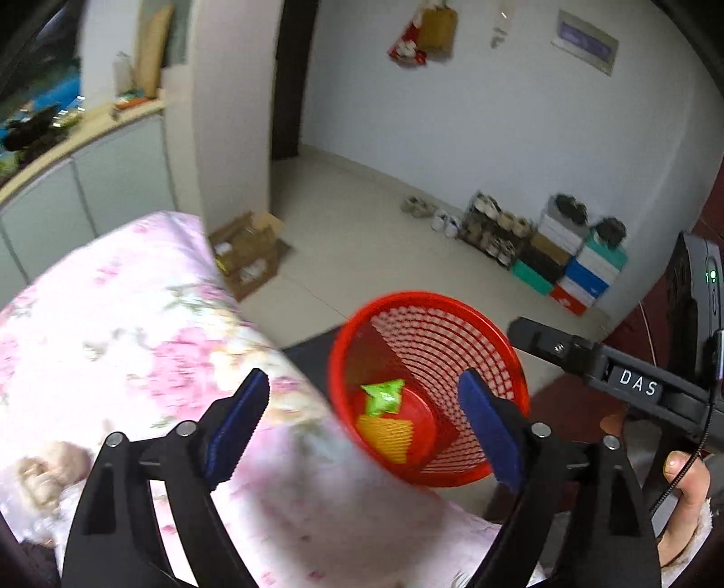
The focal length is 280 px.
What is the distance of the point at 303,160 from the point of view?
2.067 meters

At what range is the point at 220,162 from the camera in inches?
30.61

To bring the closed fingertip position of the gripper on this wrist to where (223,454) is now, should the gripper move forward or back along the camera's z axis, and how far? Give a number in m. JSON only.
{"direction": "back", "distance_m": 0.064}

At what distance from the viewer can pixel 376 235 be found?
4.930 ft

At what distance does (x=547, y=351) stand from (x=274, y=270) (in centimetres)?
114.2

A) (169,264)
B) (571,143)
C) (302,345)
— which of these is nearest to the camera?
(169,264)

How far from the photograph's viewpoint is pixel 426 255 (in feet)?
4.800

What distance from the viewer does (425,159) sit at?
1.670 m

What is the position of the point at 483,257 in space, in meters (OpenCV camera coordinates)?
(0.751, -0.263, 1.571)

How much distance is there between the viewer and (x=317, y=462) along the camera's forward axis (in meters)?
0.158

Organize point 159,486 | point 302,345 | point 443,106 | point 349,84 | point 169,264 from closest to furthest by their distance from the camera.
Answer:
point 159,486
point 169,264
point 302,345
point 443,106
point 349,84

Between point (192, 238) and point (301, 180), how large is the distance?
5.477 ft

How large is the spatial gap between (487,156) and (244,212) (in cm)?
140.4

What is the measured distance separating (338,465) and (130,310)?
231 millimetres

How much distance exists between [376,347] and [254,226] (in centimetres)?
88.6

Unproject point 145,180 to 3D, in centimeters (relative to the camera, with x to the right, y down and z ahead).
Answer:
(-82.6, -45.9, 75.4)

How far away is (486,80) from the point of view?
1.101 m

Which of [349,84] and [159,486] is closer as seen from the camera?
[159,486]

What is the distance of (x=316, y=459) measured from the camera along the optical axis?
0.520 feet

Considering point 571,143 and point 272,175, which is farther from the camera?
point 272,175

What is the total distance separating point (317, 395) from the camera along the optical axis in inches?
8.30

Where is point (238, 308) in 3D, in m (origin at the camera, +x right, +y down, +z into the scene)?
(-0.116, 0.008, 0.247)

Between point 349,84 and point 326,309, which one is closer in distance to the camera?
point 326,309

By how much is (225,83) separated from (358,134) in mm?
1418

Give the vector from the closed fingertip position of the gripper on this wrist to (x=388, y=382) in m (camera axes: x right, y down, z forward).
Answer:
(0.041, 0.088, 0.273)

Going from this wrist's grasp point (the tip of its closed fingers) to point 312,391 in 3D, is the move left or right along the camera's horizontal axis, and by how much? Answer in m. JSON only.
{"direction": "left", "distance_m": 0.037}

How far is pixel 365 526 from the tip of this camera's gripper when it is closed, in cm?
10.9
